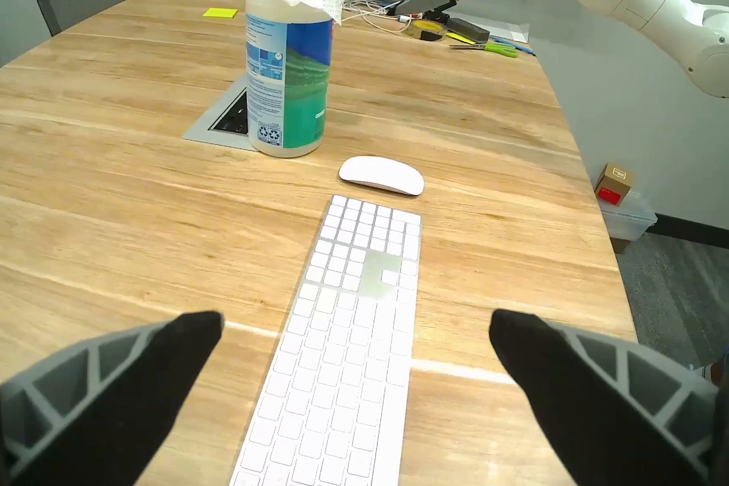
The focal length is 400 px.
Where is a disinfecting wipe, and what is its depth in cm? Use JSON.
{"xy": [294, 10], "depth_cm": 42.8}
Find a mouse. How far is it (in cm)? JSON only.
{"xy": [368, 171], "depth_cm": 53.4}
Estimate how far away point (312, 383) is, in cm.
31.8
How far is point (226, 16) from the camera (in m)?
1.005
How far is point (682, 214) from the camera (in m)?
1.676
